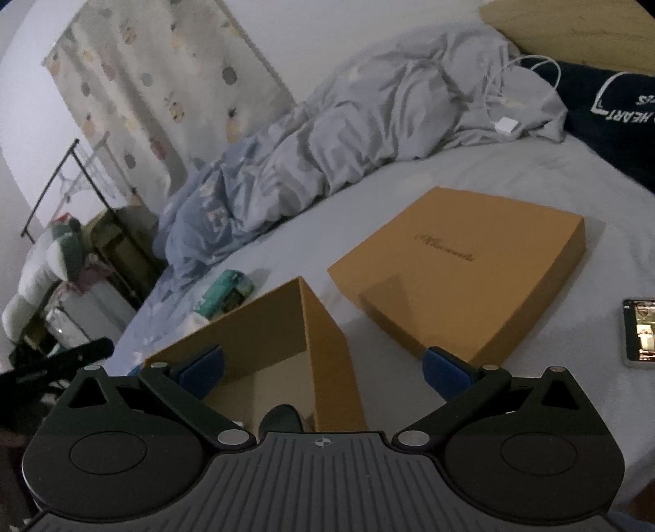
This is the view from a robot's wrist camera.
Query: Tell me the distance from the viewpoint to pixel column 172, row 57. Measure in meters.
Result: 1.050m.
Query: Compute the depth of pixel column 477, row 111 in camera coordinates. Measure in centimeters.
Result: 68.3cm.
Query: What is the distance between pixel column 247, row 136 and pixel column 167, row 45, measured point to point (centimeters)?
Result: 65.8cm.
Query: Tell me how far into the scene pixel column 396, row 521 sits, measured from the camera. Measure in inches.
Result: 1.4in.
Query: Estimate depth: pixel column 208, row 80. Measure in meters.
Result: 1.126m.
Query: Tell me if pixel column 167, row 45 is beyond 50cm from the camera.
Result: Yep.
